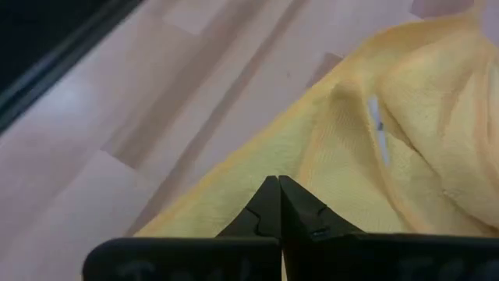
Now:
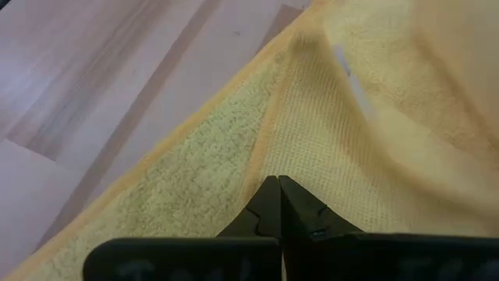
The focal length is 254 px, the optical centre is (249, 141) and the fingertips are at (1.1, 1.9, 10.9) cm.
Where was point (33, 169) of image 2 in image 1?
[121, 177]
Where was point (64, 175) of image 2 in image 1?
[144, 184]
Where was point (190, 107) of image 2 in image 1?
[247, 136]
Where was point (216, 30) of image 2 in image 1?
[270, 71]
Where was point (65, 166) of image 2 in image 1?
[145, 176]
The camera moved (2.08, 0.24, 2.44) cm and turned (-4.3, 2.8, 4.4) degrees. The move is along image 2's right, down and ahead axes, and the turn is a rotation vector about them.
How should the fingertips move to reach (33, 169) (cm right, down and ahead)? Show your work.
Match in image 1: (121, 177)
Lens distortion: small
Without the rotation = (121, 177) rotated by (4.3, -2.8, -4.4) degrees = (109, 169)
Disparity in x = 109 - 33 = 76 px
Pixels from centre = 109 - 249 = -140 px
Depth = (focal length × move right - pixels from centre × move ahead) / disparity = (254 × 2.08 - (-140) × 2.44) / 76 = (528.32 - (-341.6)) / 76 = 869.92 / 76 = 11.4 cm
Right of the camera = (x - centre x) × depth / focal length = (33 - 249) × 11.4 / 254 = -9.7 cm
Down from the camera = (y - centre y) × depth / focal length = (169 - 141) × 11.4 / 254 = 1.3 cm
Offset = (right, down, depth) - fingertips = (-9.7, 1.3, 11.4) - (1.1, 1.9, 10.9) = (-10.8, -0.6, 0.5) cm
Between the fingers? no
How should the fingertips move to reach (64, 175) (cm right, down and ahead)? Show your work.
Match in image 1: (144, 184)
Lens distortion: small
Without the rotation = (144, 184) rotated by (4.3, -2.8, -4.4) degrees = (133, 174)
Disparity in x = 133 - 64 = 69 px
Pixels from centre = 133 - 249 = -116 px
Depth = (focal length × move right - pixels from centre × move ahead) / disparity = (254 × 2.08 - (-116) × 2.44) / 69 = (528.32 - (-283.04)) / 69 = 811.36 / 69 = 11.8 cm
Right of the camera = (x - centre x) × depth / focal length = (64 - 249) × 11.8 / 254 = -8.6 cm
Down from the camera = (y - centre y) × depth / focal length = (175 - 141) × 11.8 / 254 = 1.6 cm
Offset = (right, down, depth) - fingertips = (-8.6, 1.6, 11.8) - (1.1, 1.9, 10.9) = (-9.7, -0.3, 0.9) cm
Between the fingers? no
